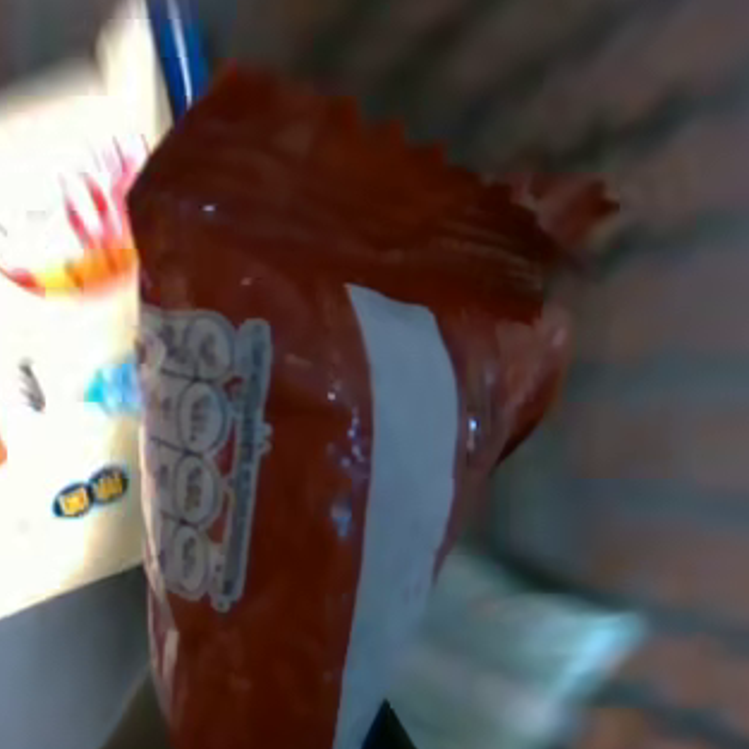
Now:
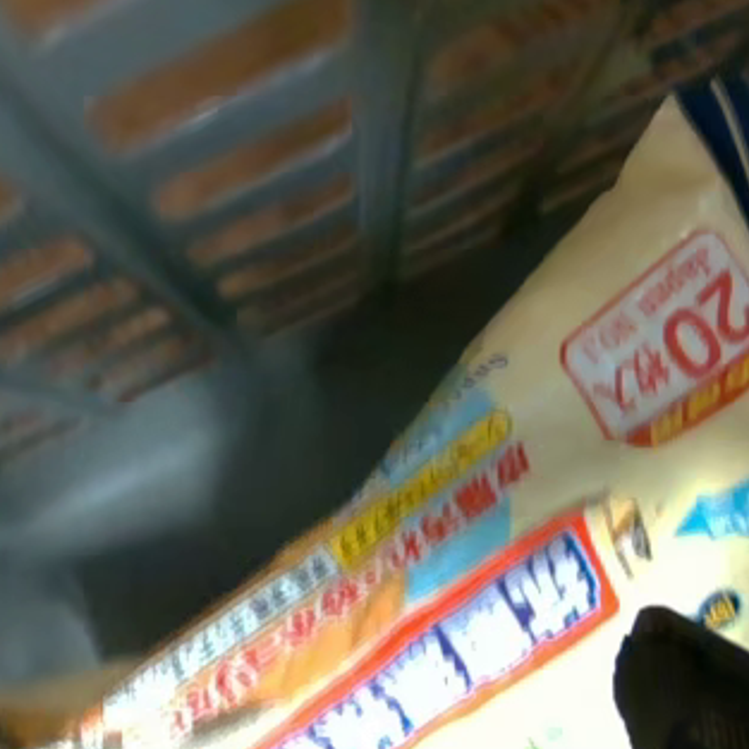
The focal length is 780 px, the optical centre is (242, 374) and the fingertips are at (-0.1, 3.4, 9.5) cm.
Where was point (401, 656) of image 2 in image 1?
out of view
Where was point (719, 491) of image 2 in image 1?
[113, 365]
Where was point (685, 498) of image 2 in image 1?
[84, 363]
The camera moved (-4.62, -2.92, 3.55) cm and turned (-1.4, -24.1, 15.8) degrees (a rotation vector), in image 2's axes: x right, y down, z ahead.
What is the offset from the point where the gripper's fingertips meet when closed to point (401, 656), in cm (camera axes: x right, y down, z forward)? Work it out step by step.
Same point in image 1: out of view, so can't triangulate
Estimated depth ≈ 13.9 cm
Right of the camera = (x - centre x) × depth / focal length = (401 - 242) × 13.9 / 780 = 2.8 cm
Down from the camera = (y - centre y) × depth / focal length = (656 - 374) × 13.9 / 780 = 5.0 cm
Offset = (right, down, depth) - fingertips = (2.8, 5.0, 13.9) - (-0.1, 3.4, 9.5) = (2.9, 1.6, 4.4) cm
Between the fingers? no
